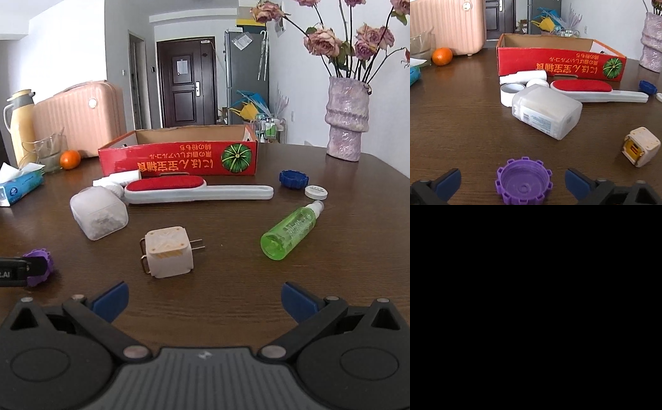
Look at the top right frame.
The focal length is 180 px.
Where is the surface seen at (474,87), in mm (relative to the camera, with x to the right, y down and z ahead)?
(-129, -34, 361)

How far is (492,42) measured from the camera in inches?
172.31

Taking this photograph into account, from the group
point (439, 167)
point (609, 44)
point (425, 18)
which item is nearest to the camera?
point (439, 167)

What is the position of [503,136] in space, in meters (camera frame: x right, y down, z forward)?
(-0.043, 0.045, 0.235)

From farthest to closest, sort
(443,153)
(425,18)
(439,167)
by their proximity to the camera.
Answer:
(425,18) > (443,153) > (439,167)

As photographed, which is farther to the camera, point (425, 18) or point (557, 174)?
point (425, 18)

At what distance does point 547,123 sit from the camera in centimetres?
22.8

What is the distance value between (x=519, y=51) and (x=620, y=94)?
0.748 ft

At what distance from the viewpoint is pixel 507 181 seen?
6.42 inches

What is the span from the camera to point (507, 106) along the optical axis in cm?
29.9

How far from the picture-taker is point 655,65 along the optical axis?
0.621m

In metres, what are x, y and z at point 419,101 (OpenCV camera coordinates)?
(-0.230, -0.008, 0.303)

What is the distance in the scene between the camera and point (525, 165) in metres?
0.176

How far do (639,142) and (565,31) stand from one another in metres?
1.948

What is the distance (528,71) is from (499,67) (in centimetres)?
7.5

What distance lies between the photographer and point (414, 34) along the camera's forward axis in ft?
1.543

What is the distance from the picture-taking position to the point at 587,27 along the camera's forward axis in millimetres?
1824

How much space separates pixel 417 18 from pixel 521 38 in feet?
1.192

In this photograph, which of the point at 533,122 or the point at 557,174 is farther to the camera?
the point at 533,122

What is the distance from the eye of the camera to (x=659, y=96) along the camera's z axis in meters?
0.384

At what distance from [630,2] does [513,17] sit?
12.660ft

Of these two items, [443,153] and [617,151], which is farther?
[617,151]

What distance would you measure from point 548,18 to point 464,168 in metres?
2.725
